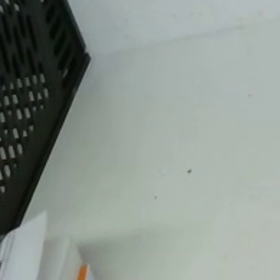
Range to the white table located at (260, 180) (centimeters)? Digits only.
51.5
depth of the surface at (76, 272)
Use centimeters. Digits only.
44.7
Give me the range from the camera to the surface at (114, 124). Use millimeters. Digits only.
610
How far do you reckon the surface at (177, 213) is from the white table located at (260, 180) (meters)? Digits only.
0.051
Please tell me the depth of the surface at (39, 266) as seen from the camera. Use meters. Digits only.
0.416
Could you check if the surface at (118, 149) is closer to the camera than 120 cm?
Yep.
